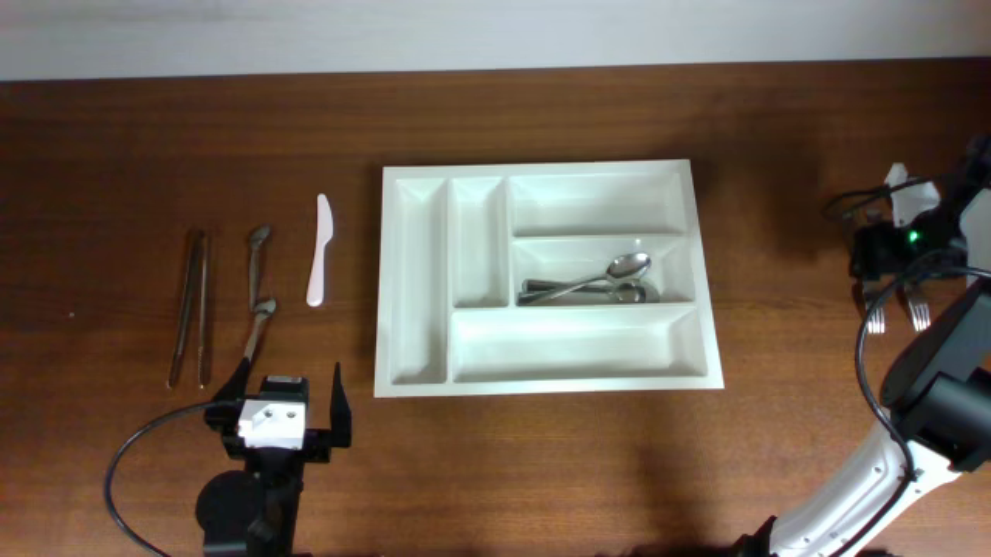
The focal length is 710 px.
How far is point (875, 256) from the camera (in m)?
0.851
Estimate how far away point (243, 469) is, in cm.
60.4
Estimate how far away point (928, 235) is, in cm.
77.0
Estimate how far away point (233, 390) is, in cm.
71.9
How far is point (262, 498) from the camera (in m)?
0.589
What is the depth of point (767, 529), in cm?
72.3
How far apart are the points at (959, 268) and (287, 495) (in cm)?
78.5
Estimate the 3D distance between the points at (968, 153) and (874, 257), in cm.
15.0
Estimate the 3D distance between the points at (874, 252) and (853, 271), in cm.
6.1
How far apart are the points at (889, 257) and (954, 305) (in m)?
0.311
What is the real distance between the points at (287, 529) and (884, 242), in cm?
73.1
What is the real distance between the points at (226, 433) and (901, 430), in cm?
59.6
